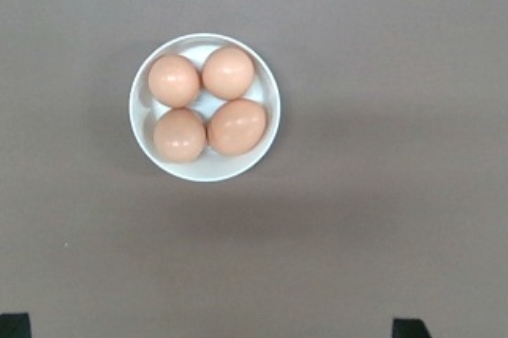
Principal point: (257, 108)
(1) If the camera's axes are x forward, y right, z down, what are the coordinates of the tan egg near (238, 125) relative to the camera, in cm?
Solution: (49.1, -1.5, 1.4)
